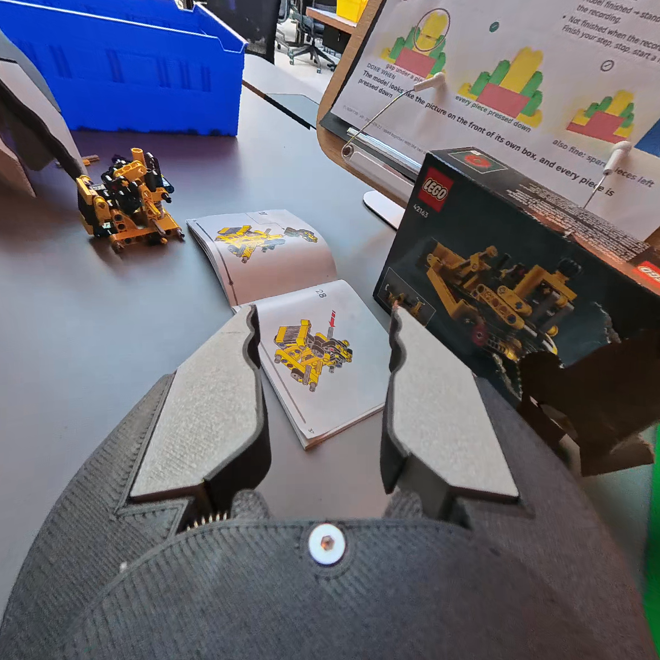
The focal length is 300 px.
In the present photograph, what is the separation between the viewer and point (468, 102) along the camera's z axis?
253mm

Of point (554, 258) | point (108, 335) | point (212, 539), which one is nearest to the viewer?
point (212, 539)

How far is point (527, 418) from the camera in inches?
8.67

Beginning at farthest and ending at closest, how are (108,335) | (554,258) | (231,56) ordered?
1. (231,56)
2. (108,335)
3. (554,258)

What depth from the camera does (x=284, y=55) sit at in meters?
4.123

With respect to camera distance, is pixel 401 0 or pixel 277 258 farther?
pixel 401 0

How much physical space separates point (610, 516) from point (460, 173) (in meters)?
0.227

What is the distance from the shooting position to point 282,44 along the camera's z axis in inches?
169.70

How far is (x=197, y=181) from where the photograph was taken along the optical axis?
0.336 metres

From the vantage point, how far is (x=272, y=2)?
1.152m

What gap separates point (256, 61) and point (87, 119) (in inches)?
22.96

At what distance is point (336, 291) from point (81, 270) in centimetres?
19.2

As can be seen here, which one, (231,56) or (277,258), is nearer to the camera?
(277,258)

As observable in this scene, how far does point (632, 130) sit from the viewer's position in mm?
206

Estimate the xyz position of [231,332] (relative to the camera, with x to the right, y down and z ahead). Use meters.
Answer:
(-0.036, 0.001, 0.110)

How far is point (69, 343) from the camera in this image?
184 mm

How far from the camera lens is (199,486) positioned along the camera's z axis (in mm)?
61

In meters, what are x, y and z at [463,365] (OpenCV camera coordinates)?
(0.042, 0.012, 0.096)

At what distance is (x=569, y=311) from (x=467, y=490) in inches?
5.16

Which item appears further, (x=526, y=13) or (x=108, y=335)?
(x=526, y=13)

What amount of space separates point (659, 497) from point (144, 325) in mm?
356

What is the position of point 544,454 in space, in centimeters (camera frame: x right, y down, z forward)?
(4.9, 2.9, 6.9)

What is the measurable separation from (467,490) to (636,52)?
0.305 m
